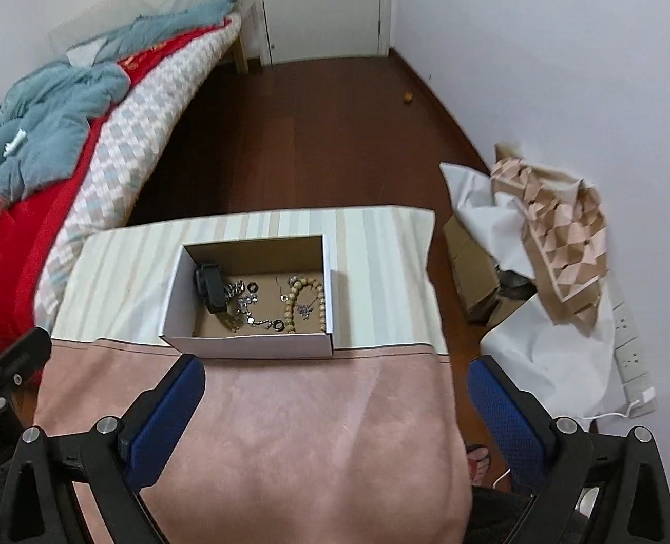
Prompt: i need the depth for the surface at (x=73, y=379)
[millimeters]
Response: 314 mm.

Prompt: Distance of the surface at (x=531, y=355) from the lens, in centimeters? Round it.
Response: 60 cm.

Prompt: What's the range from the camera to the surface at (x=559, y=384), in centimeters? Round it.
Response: 52 cm.

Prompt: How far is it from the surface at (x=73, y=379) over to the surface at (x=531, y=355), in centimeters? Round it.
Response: 87 cm.

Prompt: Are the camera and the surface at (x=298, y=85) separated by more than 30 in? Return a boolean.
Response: True

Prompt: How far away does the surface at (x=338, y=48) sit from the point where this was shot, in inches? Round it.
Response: 74 in.

